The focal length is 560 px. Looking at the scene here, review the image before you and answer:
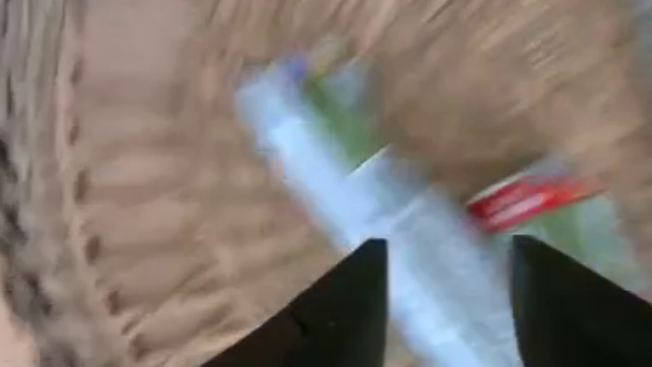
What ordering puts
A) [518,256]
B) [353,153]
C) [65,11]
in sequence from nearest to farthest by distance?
[518,256]
[353,153]
[65,11]

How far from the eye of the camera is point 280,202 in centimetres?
17.8

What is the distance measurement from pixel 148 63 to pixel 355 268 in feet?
0.37

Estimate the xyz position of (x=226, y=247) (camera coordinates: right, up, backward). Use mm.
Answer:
(-30, -20, -180)

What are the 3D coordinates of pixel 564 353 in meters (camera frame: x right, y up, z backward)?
(0.032, -0.023, -0.074)

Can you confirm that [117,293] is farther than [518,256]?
Yes

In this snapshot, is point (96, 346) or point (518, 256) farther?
point (96, 346)

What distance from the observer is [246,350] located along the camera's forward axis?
0.07 m

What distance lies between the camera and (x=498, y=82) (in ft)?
0.57

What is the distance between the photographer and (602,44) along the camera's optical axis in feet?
0.56

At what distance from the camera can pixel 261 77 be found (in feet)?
0.49

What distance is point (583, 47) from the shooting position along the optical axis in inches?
6.77

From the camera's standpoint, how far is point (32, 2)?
0.17 meters

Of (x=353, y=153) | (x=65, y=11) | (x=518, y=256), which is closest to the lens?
(x=518, y=256)

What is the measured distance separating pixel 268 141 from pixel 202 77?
39 mm

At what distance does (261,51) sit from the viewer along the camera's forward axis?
17.1 cm

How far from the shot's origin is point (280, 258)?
0.592ft

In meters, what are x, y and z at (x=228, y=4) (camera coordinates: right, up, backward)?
(-0.029, 0.053, -0.169)

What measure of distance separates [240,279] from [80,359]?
0.06m

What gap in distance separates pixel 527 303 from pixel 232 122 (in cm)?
11.1

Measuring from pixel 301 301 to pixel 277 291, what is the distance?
106 millimetres

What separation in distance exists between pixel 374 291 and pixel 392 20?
110 mm

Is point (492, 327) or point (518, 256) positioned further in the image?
point (492, 327)
